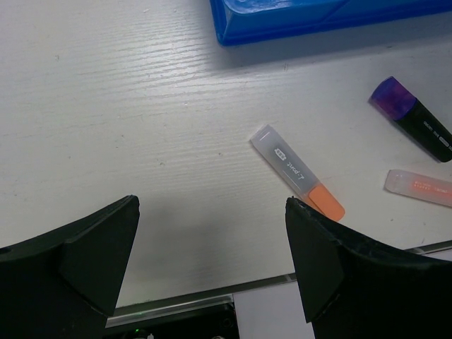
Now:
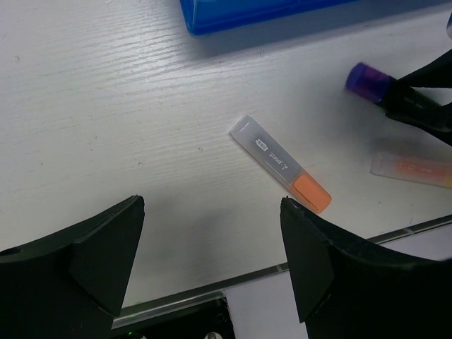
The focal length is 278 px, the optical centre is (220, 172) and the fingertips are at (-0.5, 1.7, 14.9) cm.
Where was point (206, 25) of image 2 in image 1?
[236, 37]
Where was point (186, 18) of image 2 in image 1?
[217, 30]
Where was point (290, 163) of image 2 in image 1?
[307, 174]
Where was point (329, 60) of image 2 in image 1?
[351, 77]
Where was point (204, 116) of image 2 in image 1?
[226, 122]
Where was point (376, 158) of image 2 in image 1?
[392, 175]
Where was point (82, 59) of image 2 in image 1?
[116, 62]
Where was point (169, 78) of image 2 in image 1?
[196, 85]
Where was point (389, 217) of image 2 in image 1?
[401, 235]
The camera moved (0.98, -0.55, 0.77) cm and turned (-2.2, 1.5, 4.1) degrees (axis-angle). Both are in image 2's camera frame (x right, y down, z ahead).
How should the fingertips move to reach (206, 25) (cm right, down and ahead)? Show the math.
Same point in image 1: (236, 37)
Lens distortion: small
Corrected for the turn = (236, 37) rotated by (2.2, -1.5, -4.1) degrees = (219, 23)
Disparity in x = 219 − 206 = 13 px
Pixels from centre = 219 − 220 = -1 px
Depth = (focal length × move right − pixels from centre × move ahead) / disparity = (278 × 0.98 − (-1) × 0.77) / 13 = (272.44 − (-0.77)) / 13 = 273.21 / 13 = 21.0 cm
Right of the camera = (x − centre x) × depth / focal length = (206 − 220) × 21.0 / 278 = -1.1 cm
Down from the camera = (y − centre y) × depth / focal length = (25 − 172) × 21.0 / 278 = -11.1 cm
Offset = (right, down, depth) − fingertips = (-1.1, -11.1, 21.0) − (-0.5, 1.7, 14.9) = (-0.6, -12.8, 6.1) cm
If I closed now, would that point be between the fingertips? no
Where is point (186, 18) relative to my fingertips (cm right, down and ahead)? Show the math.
Same point in image 1: (217, 30)
Lens distortion: small
Corrected for the turn = (217, 30) rotated by (2.2, -1.5, -4.1) degrees = (199, 17)
Disparity in x = 199 − 186 = 13 px
Pixels from centre = 199 − 220 = -21 px
Depth = (focal length × move right − pixels from centre × move ahead) / disparity = (278 × 0.98 − (-21) × 0.77) / 13 = (272.44 − (-16.17)) / 13 = 288.61 / 13 = 22.2 cm
Right of the camera = (x − centre x) × depth / focal length = (186 − 220) × 22.2 / 278 = -2.7 cm
Down from the camera = (y − centre y) × depth / focal length = (18 − 172) × 22.2 / 278 = -12.3 cm
Offset = (right, down, depth) − fingertips = (-2.7, -12.3, 22.2) − (-0.5, 1.7, 14.9) = (-2.2, -14.0, 7.3) cm
If I closed now, would that point be between the fingertips? no
